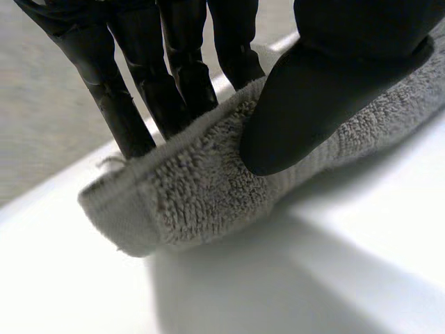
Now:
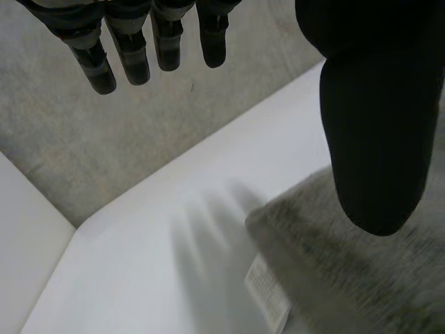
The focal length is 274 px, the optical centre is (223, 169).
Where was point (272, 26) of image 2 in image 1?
out of view
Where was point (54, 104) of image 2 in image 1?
out of view
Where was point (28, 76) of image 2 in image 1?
out of view
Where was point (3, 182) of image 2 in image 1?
out of view
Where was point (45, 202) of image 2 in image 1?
out of view
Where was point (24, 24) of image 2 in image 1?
out of view
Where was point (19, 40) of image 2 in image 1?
out of view
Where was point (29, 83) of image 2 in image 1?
out of view
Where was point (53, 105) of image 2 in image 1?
out of view
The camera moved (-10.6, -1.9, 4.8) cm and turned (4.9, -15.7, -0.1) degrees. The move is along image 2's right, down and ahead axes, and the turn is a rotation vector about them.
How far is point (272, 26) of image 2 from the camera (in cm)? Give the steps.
Match in image 1: out of view, so can't triangulate
Depth by eye: about 57.9 cm
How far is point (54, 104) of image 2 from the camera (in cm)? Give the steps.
Match in image 1: out of view, so can't triangulate
Depth by eye: about 52.0 cm
